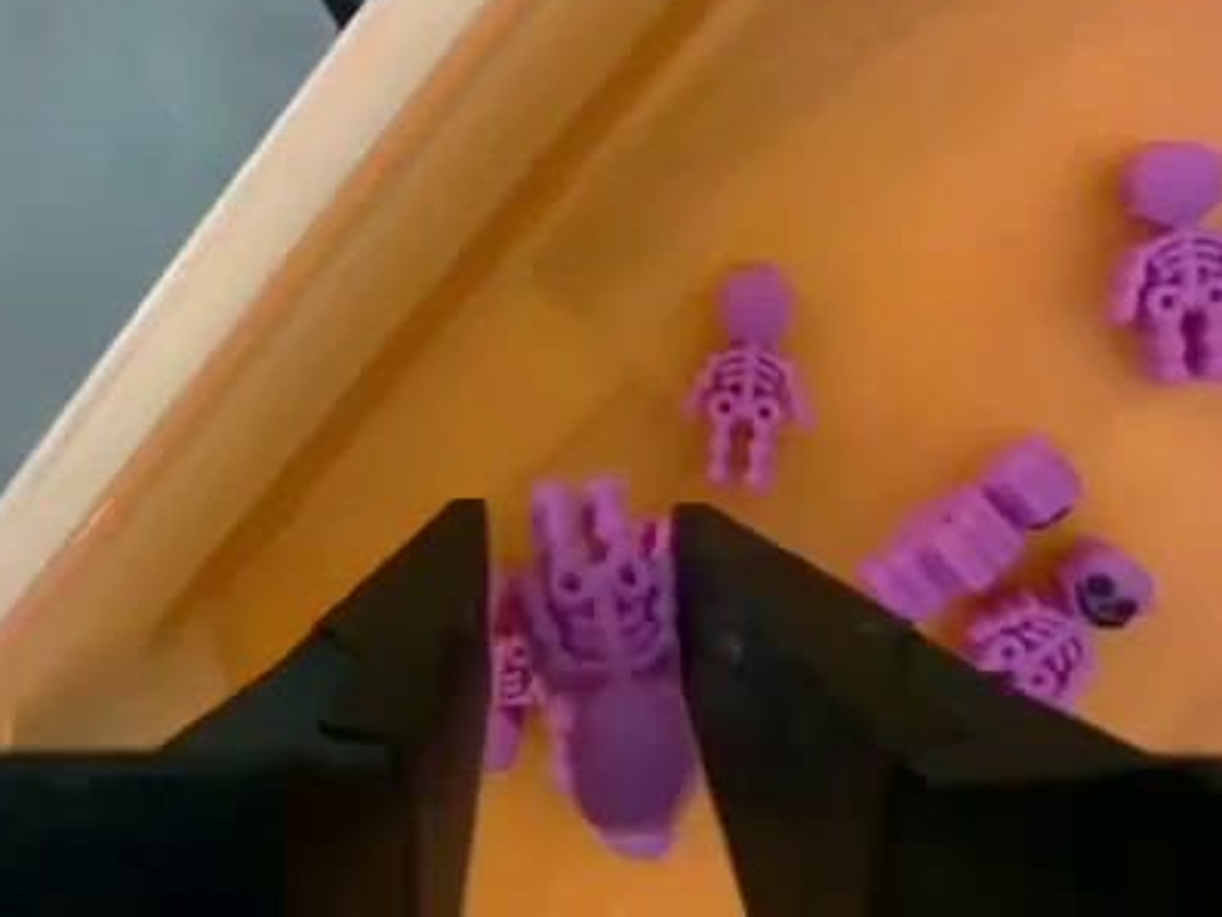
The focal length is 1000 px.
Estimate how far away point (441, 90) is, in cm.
11.5
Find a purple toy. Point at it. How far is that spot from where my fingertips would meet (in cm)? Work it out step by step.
Where the fingertips would meet: at (584, 546), depth ~ 11.0 cm
Purple toy: at (746, 392), depth ~ 15.3 cm
Forward = object depth - fingertip depth = 15.3 - 11.0 = 4.3 cm
Right of the fingertips ~ 2.9 cm
Down from the fingertips ~ -1.6 cm
Straight-line distance = sqrt(forward**2 + right**2 + down**2) = sqrt(4.3**2 + 2.9**2 + (-1.6)**2) = 5.4 cm
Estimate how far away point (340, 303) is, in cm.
14.3
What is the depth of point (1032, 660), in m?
0.148
